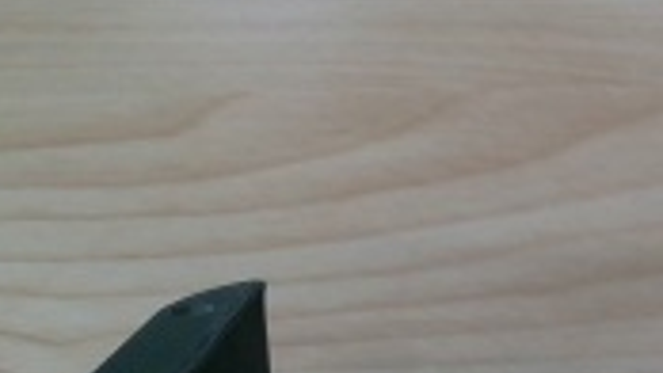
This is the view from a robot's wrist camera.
Q1. how far away is point <501, 268> from the camera in this shot
(Unit: mm)
A1. Roughly 142 mm.

Q2. What is the true 3D distance from point <474, 237> to point <81, 58> in mm?
A2. Roughly 118 mm.

Q3. Which sits in front relative to the camera, point <203, 344> or point <9, 169>?
A3. Point <203, 344>.

Q4. Does point <81, 58> fall at a range of less than 300 mm from the camera? Answer yes or no.
A4. Yes.

